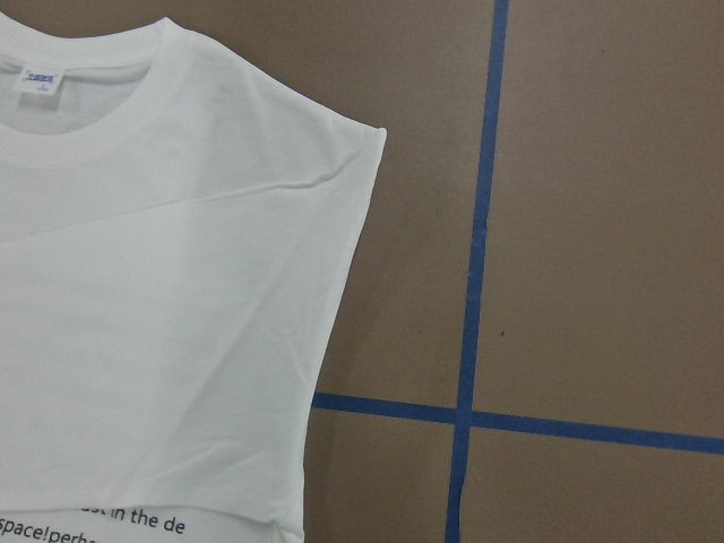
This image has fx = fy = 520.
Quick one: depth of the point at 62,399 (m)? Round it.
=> 0.35 m
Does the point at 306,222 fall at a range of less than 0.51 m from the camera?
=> Yes
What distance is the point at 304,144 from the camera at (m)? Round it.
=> 0.37 m
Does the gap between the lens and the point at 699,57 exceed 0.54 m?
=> No
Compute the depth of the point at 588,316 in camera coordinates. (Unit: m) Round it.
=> 0.35 m
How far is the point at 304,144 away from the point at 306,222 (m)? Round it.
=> 0.06 m
